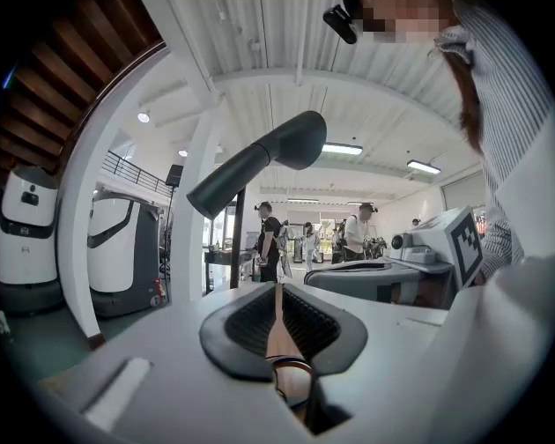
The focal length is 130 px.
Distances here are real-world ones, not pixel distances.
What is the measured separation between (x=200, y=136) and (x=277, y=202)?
3713 mm

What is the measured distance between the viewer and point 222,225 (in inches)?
252.35

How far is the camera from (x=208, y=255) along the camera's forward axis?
5.274 feet

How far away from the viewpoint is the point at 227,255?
159.4 cm

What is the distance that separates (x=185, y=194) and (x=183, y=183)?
12.5cm

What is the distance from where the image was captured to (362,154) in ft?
8.100

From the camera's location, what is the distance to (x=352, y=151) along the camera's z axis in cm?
190.3

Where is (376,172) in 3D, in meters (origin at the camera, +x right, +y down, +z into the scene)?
(2.565, -1.283, 2.843)

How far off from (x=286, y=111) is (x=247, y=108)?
57.6cm

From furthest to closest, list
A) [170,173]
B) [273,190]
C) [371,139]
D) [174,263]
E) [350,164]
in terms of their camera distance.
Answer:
[273,190], [350,164], [371,139], [170,173], [174,263]

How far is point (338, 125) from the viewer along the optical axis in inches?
70.51

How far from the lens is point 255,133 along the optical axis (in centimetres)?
211.1

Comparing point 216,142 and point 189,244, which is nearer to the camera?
point 189,244

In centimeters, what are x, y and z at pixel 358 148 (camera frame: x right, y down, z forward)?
(134.0, -122.2, 183.5)

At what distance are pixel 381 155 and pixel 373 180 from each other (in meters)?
1.352

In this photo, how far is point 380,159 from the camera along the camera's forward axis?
253.2 cm

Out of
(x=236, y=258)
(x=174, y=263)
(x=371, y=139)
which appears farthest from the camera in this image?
(x=371, y=139)

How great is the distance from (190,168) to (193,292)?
48.28 inches

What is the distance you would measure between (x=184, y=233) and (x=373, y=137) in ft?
10.657

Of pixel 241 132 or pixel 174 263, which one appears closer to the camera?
pixel 174 263

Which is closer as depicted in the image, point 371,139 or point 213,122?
point 213,122

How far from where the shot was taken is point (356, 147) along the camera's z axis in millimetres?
1840

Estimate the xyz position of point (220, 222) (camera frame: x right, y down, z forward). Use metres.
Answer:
(-2.885, 0.027, 6.443)
